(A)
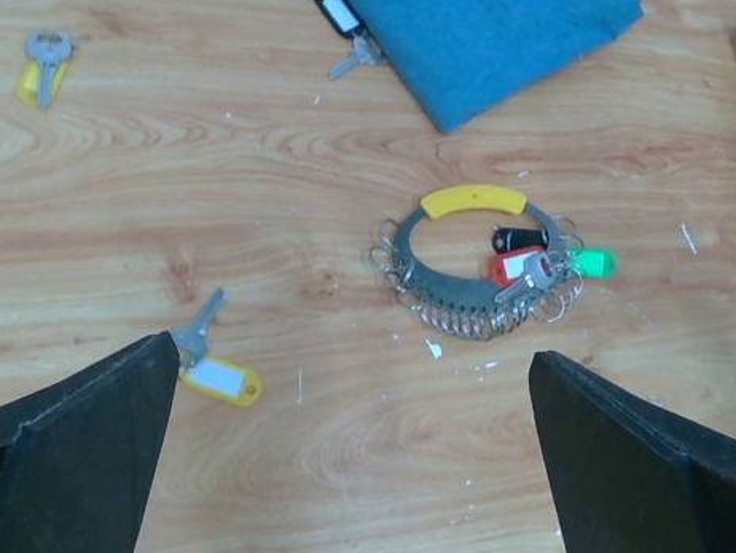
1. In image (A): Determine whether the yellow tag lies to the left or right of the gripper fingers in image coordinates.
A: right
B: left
B
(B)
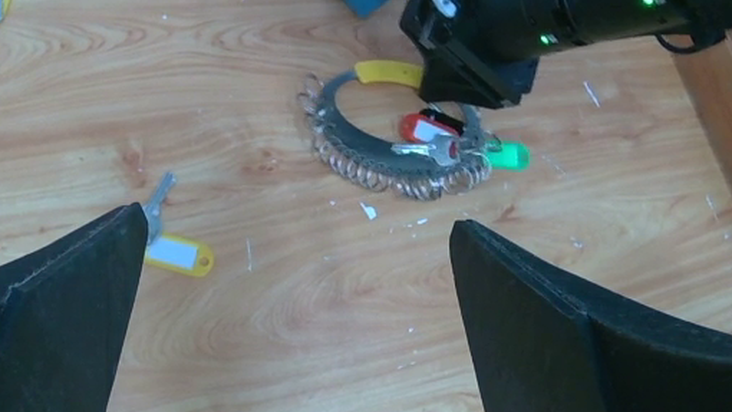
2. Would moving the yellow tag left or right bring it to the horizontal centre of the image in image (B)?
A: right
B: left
A
